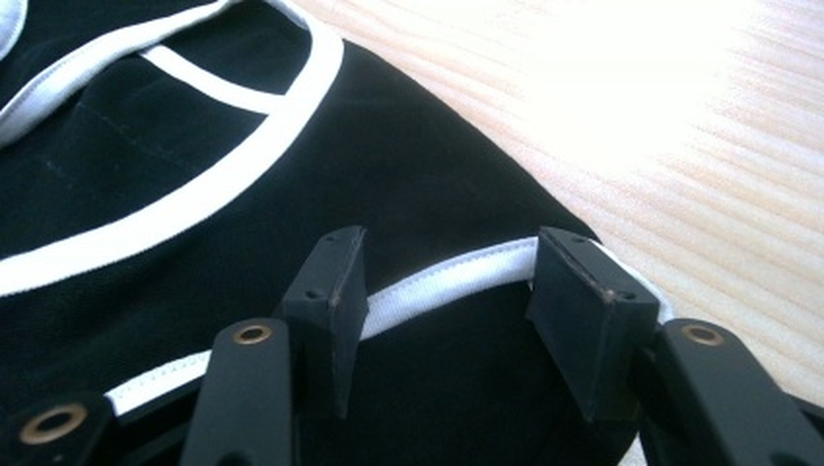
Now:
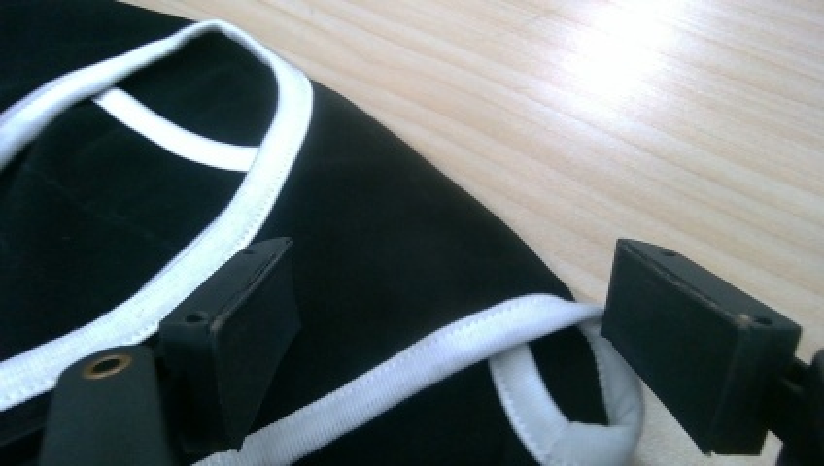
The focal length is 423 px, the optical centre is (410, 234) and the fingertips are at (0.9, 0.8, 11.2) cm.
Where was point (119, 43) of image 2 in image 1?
[166, 7]
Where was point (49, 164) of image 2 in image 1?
[101, 104]
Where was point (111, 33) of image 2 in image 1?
[159, 1]
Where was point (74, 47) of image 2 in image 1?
[120, 10]
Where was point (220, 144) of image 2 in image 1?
[255, 92]
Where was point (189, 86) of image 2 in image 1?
[228, 45]
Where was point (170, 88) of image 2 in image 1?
[210, 46]
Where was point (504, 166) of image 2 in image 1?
[516, 115]
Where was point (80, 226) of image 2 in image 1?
[129, 157]
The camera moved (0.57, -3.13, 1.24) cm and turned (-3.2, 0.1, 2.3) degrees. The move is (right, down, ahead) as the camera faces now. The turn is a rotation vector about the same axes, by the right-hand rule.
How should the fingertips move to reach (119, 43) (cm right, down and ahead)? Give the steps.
Same point in image 1: (166, 7)
Lens distortion: small
Corrected for the turn = (166, 7) rotated by (3.2, -0.1, -2.3) degrees = (148, -14)
Parallax in y = -14 - 43 = -57 px
Pixels from centre = -14 - 234 = -248 px
Depth = (focal length × move down - pixels from centre × move ahead) / parallax = (423 × (-3.13) - (-248) × 1.24) / (-57) = (-1323.99 - (-307.52)) / (-57) = -1016.47 / (-57) = 17.8 cm
Right of the camera ≈ -12.4 cm
Down from the camera ≈ -8.1 cm
From the fingertips = (right, down, depth) - fingertips = (-12.4, -8.1, 17.8) - (0.9, 0.8, 11.2) = (-13.3, -8.9, 6.6) cm
If I closed now, would that point be between the fingertips? no
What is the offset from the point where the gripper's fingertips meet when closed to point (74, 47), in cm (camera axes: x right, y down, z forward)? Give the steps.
Same point in image 1: (120, 10)
Lens distortion: small
Corrected for the turn = (120, 10) rotated by (3.2, -0.1, -2.3) degrees = (100, -9)
Parallax in y = -9 - 47 = -56 px
Pixels from centre = -9 - 234 = -243 px
Depth = (focal length × move down - pixels from centre × move ahead) / parallax = (423 × (-3.13) - (-243) × 1.24) / (-56) = (-1323.99 - (-301.32)) / (-56) = -1022.67 / (-56) = 18.3 cm
Right of the camera ≈ -14.7 cm
Down from the camera ≈ -8.1 cm
From the fingertips = (right, down, depth) - fingertips = (-14.7, -8.1, 18.3) - (0.9, 0.8, 11.2) = (-15.6, -8.9, 7.1) cm
If I closed now, would that point be between the fingertips? no
